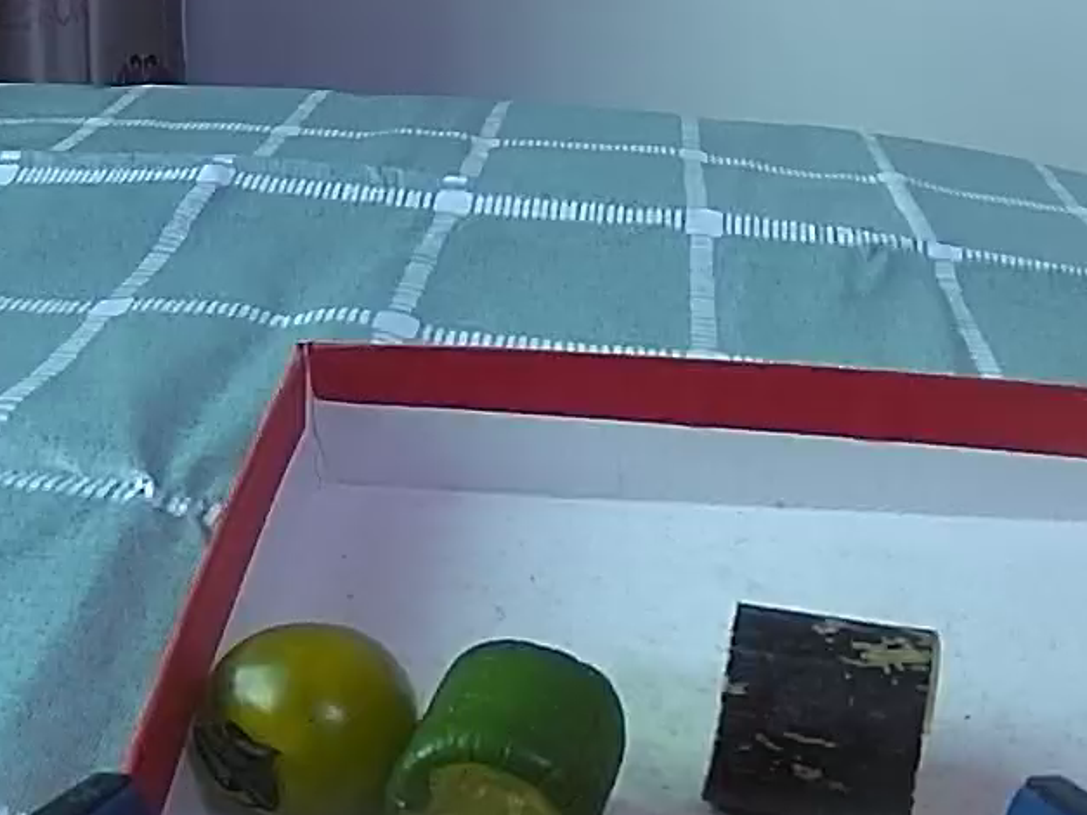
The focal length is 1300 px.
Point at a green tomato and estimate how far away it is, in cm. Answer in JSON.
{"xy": [304, 723], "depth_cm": 18.6}
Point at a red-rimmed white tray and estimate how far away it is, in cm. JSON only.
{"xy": [1084, 543], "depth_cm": 29.4}
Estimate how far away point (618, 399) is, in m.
0.290
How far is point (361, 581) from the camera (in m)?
0.261
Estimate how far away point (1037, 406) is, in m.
0.296
